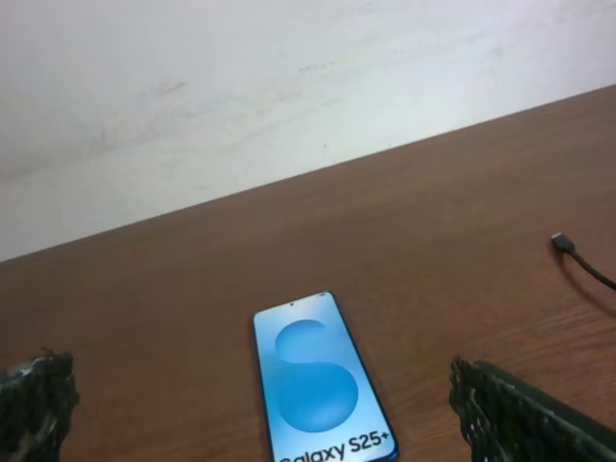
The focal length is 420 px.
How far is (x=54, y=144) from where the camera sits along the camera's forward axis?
1.802ft

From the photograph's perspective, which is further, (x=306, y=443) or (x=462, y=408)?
(x=306, y=443)

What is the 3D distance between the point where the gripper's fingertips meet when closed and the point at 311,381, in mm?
223

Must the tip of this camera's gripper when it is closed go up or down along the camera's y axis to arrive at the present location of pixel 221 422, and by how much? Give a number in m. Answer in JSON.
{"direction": "down", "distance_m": 0.102}

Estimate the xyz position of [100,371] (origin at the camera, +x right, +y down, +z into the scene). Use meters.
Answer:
(-0.187, 0.126, 0.358)

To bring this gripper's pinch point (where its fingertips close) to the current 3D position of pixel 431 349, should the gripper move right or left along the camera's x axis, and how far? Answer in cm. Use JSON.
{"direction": "right", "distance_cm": 9.8}

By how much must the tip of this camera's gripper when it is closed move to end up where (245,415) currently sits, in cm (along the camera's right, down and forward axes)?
(-3.6, 9.7, 19.7)

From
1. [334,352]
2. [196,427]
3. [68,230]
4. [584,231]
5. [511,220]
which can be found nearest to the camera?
[196,427]

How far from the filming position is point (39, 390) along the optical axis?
8.2cm

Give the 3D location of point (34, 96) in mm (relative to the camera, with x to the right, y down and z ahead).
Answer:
(-361, -177, 517)

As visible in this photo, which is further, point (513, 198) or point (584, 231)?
point (513, 198)

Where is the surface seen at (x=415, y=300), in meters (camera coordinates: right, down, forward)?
(0.089, 0.059, 0.357)

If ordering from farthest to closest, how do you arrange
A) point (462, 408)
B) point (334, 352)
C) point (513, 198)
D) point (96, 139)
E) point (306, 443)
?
point (96, 139) > point (513, 198) > point (334, 352) > point (306, 443) > point (462, 408)

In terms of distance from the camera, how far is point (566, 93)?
2.172ft

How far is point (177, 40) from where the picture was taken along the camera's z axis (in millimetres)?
519

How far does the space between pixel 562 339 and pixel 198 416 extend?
0.261 m

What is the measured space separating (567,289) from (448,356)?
0.373 feet

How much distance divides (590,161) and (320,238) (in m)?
0.317

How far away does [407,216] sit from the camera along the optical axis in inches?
18.66

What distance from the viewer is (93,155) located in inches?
22.30

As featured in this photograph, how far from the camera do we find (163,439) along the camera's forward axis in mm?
287

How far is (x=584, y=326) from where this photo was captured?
0.991ft

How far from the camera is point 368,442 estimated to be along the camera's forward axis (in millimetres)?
257

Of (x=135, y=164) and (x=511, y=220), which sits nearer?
(x=511, y=220)

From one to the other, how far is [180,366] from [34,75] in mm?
431

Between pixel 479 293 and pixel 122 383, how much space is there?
30.7 centimetres

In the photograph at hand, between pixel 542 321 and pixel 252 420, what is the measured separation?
0.721 ft
